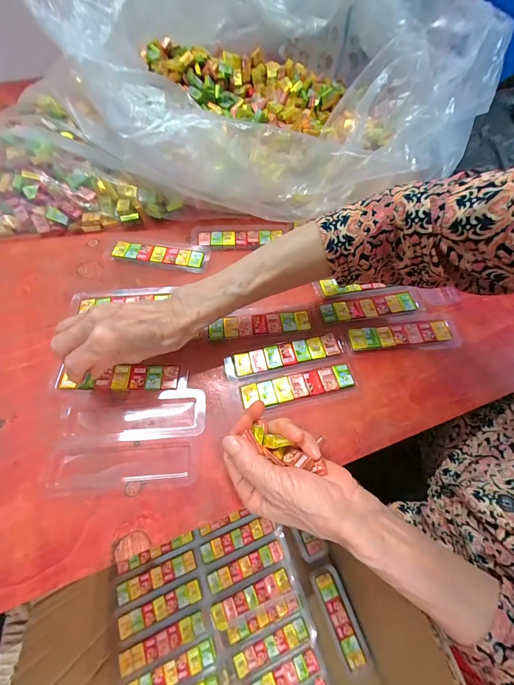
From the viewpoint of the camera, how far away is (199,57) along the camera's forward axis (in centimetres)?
47.9

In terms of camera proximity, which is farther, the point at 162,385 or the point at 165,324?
the point at 162,385

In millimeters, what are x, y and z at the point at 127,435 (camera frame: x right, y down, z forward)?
(-125, 91, 278)

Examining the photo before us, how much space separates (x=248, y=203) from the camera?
0.393 m

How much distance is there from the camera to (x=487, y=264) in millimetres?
225

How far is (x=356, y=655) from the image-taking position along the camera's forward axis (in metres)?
0.442

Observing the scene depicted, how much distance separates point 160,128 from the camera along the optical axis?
1.108 feet

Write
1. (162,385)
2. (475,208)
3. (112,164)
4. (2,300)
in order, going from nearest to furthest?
(475,208)
(162,385)
(2,300)
(112,164)

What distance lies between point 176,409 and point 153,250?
22.0 cm

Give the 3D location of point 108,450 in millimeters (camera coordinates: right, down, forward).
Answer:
(-140, 103, 271)

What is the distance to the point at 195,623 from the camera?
42.4 cm

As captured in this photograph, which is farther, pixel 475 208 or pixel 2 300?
pixel 2 300

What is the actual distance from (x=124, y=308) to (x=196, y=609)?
1.534 feet

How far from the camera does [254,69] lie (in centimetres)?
53.4

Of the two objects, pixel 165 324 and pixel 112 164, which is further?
pixel 112 164

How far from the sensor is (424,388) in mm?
312

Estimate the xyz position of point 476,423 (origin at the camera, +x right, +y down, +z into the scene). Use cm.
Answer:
(26.7, 9.9, 34.7)

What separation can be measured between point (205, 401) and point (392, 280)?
0.230 metres

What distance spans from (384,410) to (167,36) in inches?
26.20

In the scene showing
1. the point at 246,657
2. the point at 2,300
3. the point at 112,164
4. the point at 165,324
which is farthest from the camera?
the point at 246,657

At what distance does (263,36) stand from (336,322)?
71.5 centimetres

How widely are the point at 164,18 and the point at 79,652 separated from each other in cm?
89.9

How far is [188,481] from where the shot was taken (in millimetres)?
261
